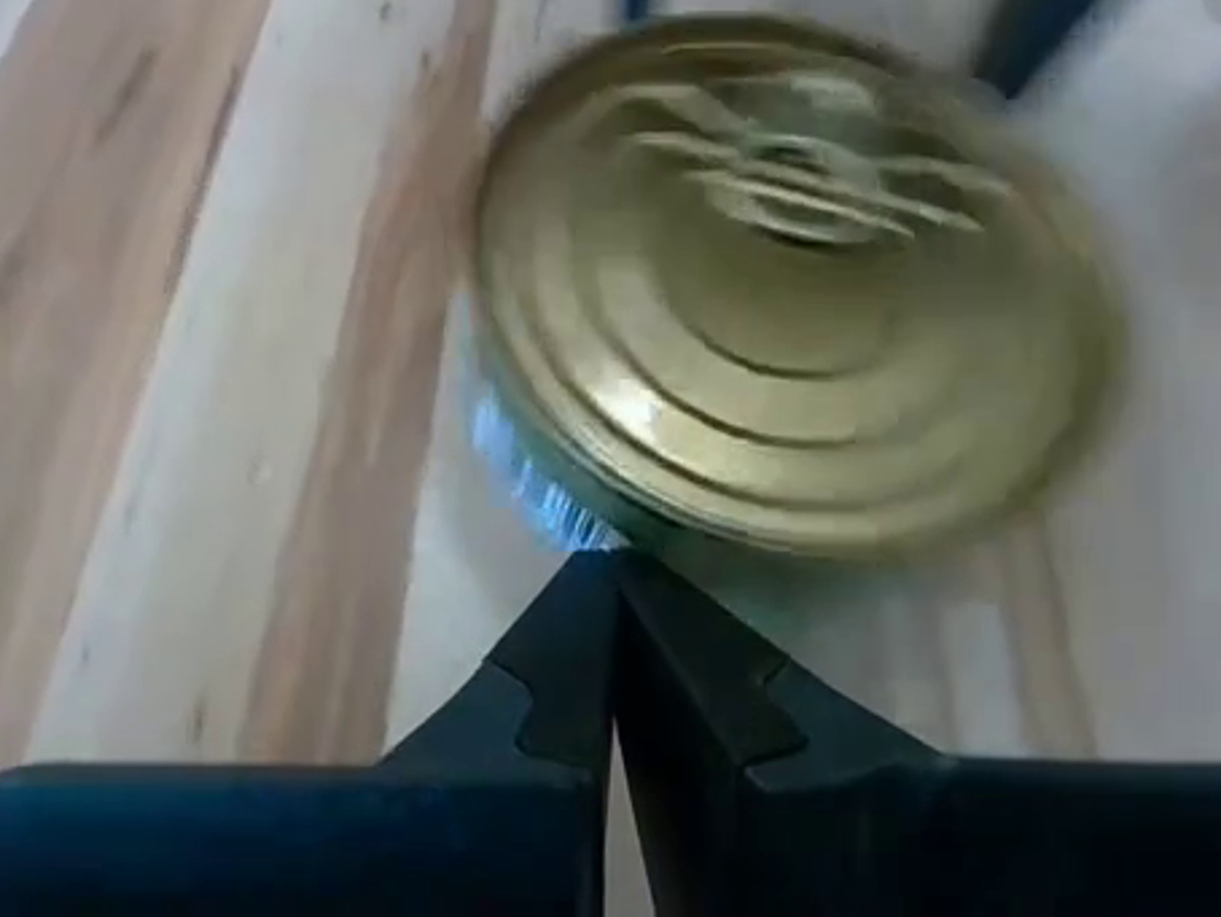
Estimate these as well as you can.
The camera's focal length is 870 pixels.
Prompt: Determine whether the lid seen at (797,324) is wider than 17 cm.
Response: no

